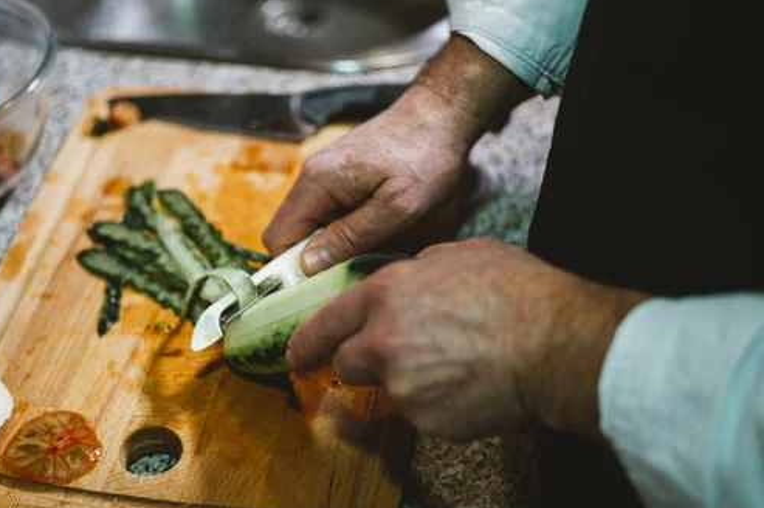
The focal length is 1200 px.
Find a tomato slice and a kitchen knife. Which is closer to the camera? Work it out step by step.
Tomato slice: at (53, 448), depth ≈ 77.2 cm
Kitchen knife: at (270, 109), depth ≈ 99.3 cm
Compare the depths: 77.2 < 99.3
Closer to the camera: tomato slice
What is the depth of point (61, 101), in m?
1.06
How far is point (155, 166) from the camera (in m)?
0.97
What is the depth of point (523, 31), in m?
0.82
